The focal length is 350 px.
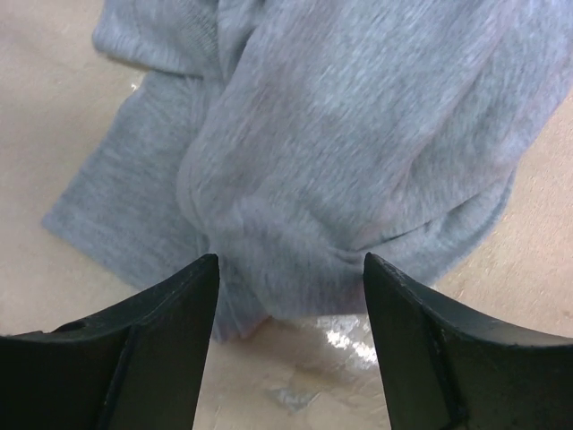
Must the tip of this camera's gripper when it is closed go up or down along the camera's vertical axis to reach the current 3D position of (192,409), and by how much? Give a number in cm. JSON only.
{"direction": "down", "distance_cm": 4.2}

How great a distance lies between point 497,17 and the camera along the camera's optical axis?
108 millimetres

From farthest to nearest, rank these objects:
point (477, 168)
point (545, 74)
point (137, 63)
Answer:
point (137, 63) → point (477, 168) → point (545, 74)

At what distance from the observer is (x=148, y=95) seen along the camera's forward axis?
0.162 meters

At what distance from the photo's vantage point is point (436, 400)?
73mm

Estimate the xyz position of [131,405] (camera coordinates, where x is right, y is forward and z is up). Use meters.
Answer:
(-0.033, 0.070, -0.037)

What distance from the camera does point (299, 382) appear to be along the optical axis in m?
0.176

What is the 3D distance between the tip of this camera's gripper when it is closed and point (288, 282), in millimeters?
8

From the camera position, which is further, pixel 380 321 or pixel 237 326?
pixel 237 326

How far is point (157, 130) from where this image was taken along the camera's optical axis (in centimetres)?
16.3

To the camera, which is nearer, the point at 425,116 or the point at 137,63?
the point at 425,116

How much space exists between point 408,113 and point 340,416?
0.490 ft

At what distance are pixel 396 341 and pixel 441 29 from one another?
101 mm

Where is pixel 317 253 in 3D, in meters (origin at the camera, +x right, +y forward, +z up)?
(0.010, 0.150, -0.014)

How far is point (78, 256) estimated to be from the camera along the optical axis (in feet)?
0.539

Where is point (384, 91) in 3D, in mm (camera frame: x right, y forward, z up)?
(33, 127, 46)

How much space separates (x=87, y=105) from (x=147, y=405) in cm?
14.1

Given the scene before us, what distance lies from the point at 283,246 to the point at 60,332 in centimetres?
8.9

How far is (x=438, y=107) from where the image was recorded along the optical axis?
4.64 inches

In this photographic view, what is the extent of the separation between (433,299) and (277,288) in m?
0.072

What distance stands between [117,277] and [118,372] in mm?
114

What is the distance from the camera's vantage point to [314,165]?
144 millimetres

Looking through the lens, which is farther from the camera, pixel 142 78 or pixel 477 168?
pixel 142 78

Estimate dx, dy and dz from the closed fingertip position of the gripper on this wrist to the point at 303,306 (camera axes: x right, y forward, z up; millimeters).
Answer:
(5, 3, -19)

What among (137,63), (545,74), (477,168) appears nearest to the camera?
(545,74)

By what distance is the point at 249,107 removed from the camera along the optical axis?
0.389 ft

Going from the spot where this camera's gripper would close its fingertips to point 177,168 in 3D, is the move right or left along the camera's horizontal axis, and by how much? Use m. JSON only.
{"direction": "left", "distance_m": 0.053}
